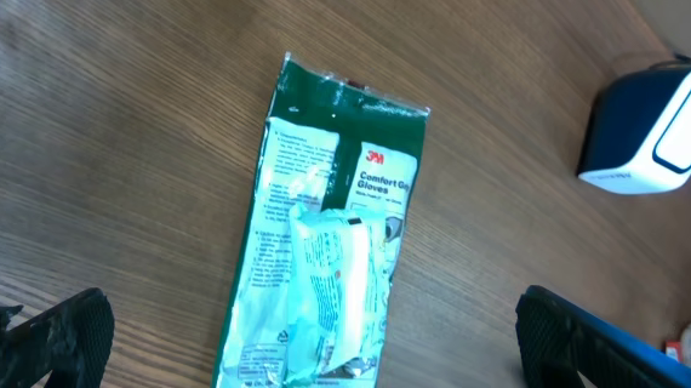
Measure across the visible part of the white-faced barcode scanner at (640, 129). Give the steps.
Actual size ≈ 12.1 cm
Endpoints: (640, 72), (640, 193)
Apparent size = 193 − 72 = 121 px
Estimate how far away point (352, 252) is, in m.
0.259
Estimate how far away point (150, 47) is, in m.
0.249
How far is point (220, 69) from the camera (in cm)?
26.6
